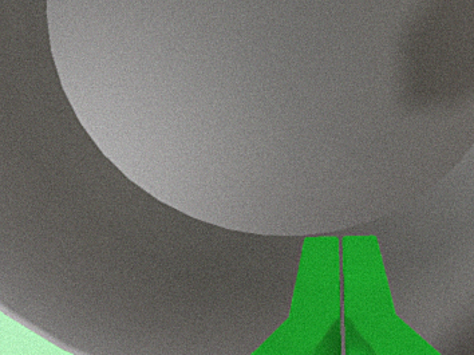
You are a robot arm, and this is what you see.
Input: I want to touch the plate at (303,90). How should I move, in my own frame? (in inches)
Output: 0.4 inches to the left, 1.1 inches up and 1.9 inches forward
